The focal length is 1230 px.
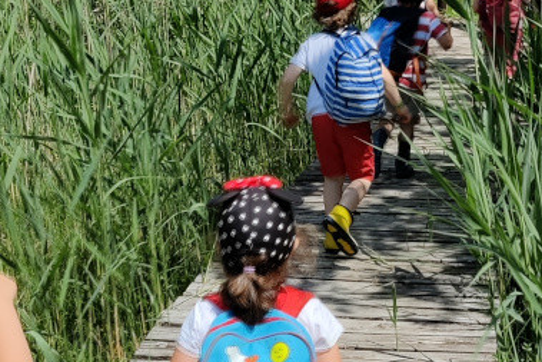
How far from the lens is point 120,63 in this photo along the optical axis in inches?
188

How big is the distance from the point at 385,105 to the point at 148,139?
122 cm

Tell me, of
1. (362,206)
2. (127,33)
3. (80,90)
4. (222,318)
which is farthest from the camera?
(362,206)

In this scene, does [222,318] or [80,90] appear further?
[80,90]

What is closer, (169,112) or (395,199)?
(169,112)

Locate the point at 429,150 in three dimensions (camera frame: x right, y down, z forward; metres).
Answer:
(0.95, -0.18, 7.38)

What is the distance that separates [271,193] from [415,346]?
1.94 m

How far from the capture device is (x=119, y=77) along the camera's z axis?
4.47m

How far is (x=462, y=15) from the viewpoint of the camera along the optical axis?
2998 millimetres

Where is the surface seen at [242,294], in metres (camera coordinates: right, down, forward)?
(-0.06, 0.22, 2.36)

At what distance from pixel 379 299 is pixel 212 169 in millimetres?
1130

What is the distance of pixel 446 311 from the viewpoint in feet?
15.0

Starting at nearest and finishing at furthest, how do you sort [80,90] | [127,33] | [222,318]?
[222,318] → [80,90] → [127,33]

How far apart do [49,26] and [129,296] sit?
0.98 m

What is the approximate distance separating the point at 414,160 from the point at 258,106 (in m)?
1.07

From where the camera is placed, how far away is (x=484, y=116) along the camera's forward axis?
368 cm

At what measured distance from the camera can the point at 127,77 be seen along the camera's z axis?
437 cm

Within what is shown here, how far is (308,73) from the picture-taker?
17.3 ft

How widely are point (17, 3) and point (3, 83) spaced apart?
29 cm

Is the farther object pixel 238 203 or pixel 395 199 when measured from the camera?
pixel 395 199

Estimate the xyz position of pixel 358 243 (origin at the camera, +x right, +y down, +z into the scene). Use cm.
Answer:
(39, 28, 545)

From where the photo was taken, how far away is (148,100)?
4.49m

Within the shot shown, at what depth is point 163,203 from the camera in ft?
15.1
